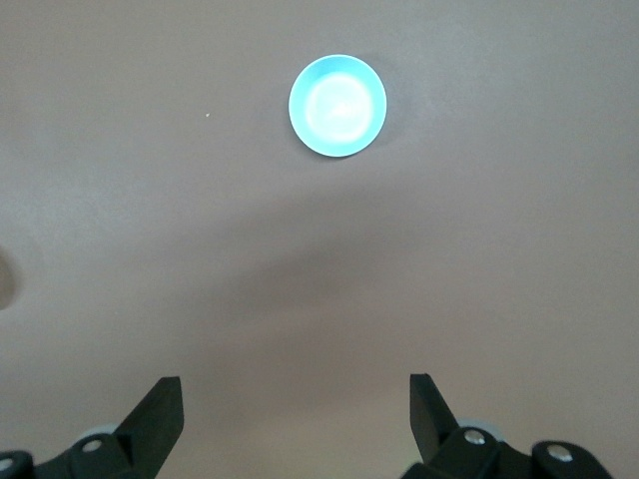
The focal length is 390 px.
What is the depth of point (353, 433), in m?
0.617
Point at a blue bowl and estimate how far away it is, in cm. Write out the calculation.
Pixel: (337, 95)
Endpoints: (337, 55), (337, 156)
Size in the image = 156 - 55 = 101 px
Real size ≈ 12.0 cm
Depth = focal length × real size / size in the image = 390 × 12.0 / 101 = 46.3 cm
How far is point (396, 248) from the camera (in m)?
0.543
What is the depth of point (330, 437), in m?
0.623
